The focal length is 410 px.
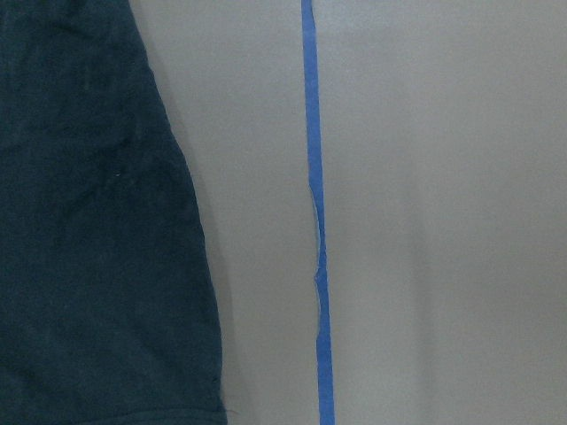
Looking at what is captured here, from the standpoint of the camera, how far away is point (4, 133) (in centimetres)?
28.4

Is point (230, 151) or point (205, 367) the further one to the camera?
point (230, 151)

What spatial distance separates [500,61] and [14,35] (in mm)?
351

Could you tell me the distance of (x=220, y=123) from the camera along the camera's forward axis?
0.952 feet

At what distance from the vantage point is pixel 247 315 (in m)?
0.276

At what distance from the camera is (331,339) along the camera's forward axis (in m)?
0.275

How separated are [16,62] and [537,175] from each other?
1.240 feet

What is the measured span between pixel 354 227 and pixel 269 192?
0.210 feet

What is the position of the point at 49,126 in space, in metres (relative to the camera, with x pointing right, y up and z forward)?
(-0.164, 0.059, 0.284)

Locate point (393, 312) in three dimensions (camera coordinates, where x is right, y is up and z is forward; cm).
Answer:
(7.4, -6.9, 27.8)

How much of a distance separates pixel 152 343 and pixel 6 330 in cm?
9.7

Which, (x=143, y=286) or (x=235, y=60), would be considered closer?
(x=143, y=286)

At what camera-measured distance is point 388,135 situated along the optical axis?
0.291 meters

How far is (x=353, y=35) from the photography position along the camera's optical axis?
299 mm

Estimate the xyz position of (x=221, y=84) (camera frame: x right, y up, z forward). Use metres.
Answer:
(-0.046, 0.091, 0.293)

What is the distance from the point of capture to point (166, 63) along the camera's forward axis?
0.966 feet

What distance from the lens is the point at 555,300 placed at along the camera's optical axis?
281mm

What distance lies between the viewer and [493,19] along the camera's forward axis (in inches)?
11.92

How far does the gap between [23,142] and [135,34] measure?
0.109 m

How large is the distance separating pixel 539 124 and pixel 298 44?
183 millimetres
